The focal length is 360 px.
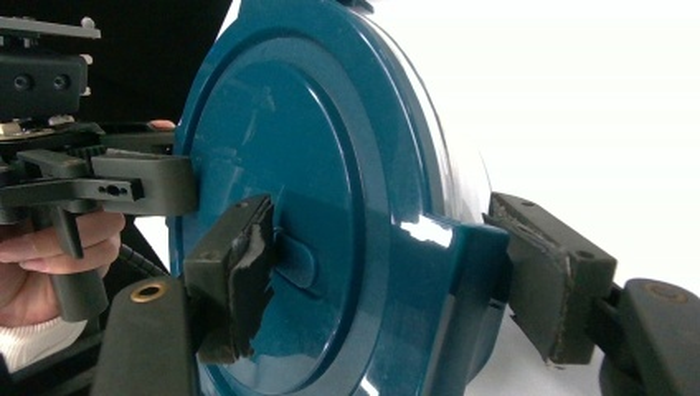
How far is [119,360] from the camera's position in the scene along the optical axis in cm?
4.9

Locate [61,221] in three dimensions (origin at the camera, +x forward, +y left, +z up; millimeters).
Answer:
(154, 124, -10)

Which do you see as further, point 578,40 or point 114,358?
point 578,40

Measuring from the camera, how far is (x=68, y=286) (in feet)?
0.644

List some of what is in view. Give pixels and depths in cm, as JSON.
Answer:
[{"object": "lid", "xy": [297, 180], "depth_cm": 9.0}]

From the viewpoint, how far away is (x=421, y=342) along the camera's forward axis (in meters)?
0.065

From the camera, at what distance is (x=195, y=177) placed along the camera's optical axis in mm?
147

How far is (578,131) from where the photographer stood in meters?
0.140

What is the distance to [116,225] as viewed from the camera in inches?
7.85

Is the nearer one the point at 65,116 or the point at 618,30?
the point at 618,30

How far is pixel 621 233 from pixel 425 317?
94 millimetres

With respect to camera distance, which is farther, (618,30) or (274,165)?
(618,30)

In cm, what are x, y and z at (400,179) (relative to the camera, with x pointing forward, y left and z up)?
(6.8, -1.0, 0.4)

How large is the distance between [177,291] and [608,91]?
0.160 meters

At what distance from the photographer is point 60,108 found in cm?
19.1

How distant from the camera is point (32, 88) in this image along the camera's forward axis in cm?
17.6

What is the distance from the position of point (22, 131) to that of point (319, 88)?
0.583ft

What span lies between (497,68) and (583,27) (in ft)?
0.117
